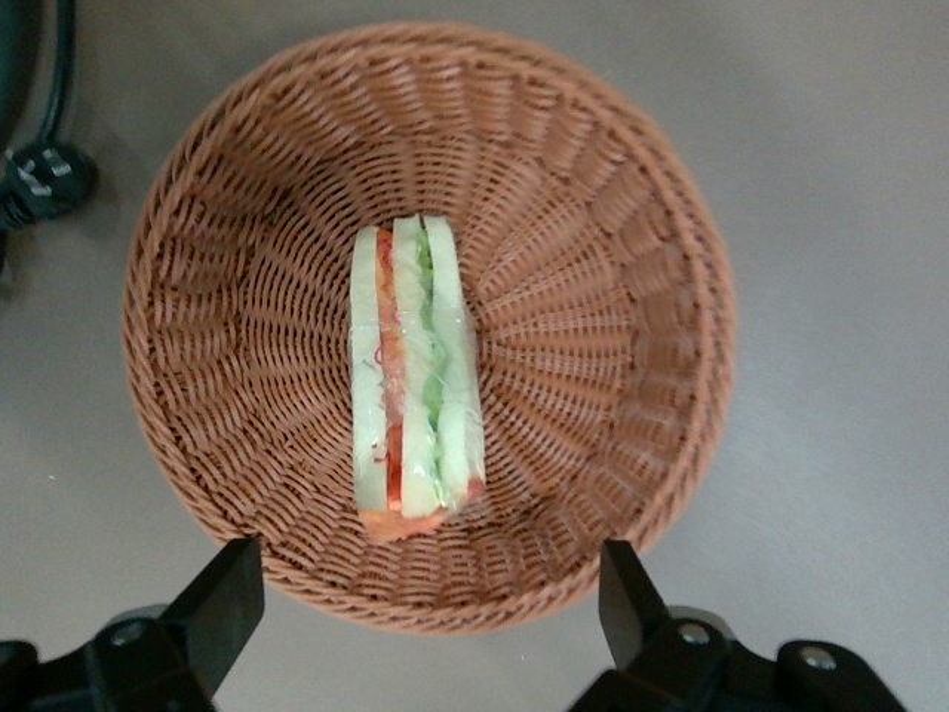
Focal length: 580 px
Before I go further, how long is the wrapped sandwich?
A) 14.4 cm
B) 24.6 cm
A) 14.4 cm
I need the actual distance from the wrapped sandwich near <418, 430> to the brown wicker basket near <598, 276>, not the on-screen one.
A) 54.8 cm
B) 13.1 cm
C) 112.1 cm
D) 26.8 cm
B) 13.1 cm
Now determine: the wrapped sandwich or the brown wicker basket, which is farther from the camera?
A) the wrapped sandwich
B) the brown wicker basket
B) the brown wicker basket
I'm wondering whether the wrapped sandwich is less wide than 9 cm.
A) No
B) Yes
B) Yes
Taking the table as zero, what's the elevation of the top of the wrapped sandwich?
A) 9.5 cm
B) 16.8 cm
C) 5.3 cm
A) 9.5 cm
